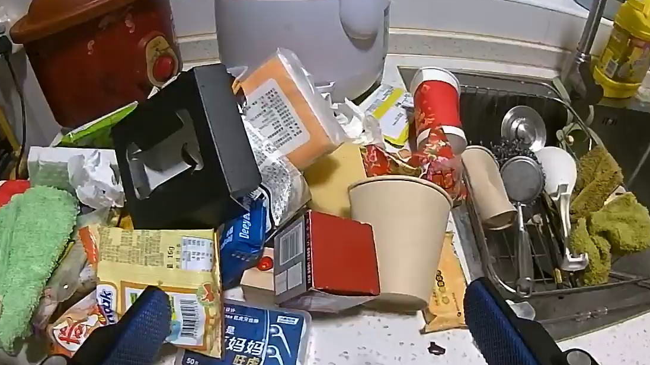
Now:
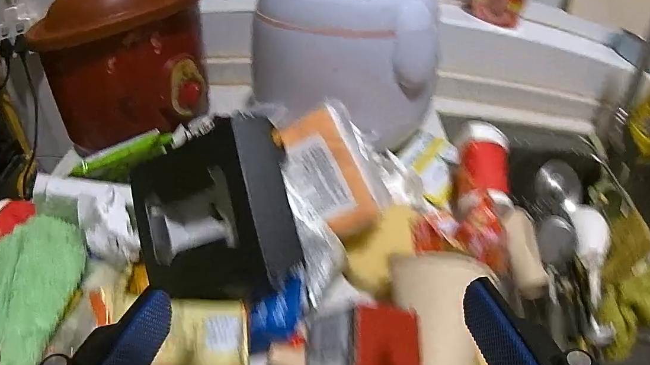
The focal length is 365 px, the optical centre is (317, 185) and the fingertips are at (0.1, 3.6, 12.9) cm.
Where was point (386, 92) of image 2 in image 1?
[337, 45]
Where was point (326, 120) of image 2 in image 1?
[278, 66]
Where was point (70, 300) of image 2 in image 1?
[64, 249]
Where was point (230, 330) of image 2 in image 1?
[203, 250]
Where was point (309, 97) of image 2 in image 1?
[264, 53]
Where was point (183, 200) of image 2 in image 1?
[158, 144]
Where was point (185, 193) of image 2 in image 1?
[159, 139]
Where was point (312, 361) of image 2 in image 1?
[278, 276]
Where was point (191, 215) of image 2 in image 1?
[167, 162]
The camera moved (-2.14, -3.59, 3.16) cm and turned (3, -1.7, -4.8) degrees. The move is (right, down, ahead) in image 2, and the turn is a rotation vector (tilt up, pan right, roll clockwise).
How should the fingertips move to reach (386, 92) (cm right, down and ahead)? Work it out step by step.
Match in image 1: (337, 45)
Lens distortion: small
Corrected for the turn = (337, 45) rotated by (-3, 1.7, 4.8) degrees = (358, 69)
Parallax in x = 358 − 386 = -28 px
Pixels from centre = 358 − 317 = 41 px
Depth = (focal length × move right − pixels from centre × move ahead) / parallax = (365 × (-2.14) − 41 × 3.16) / (-28) = (-781.1 − 129.56) / (-28) = -910.66 / (-28) = 32.5 cm
Right of the camera ≈ 6.4 cm
Down from the camera ≈ -8.6 cm
Offset = (right, down, depth) − fingertips = (6.4, -8.6, 32.5) − (0.1, 3.6, 12.9) = (6.3, -12.2, 19.6) cm
Between the fingers? no
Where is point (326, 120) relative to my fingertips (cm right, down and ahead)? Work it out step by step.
Match in image 1: (278, 66)
Lens distortion: too large to triangulate
Depth ≈ 24.7 cm
Right of the camera = (x − centre x) × depth / focal length = (326 − 317) × 24.7 / 365 = 0.6 cm
Down from the camera = (y − centre y) × depth / focal length = (120 − 185) × 24.7 / 365 = -4.4 cm
Offset = (right, down, depth) − fingertips = (0.6, -4.4, 24.7) − (0.1, 3.6, 12.9) = (0.5, -8.0, 11.8) cm
Between the fingers? no
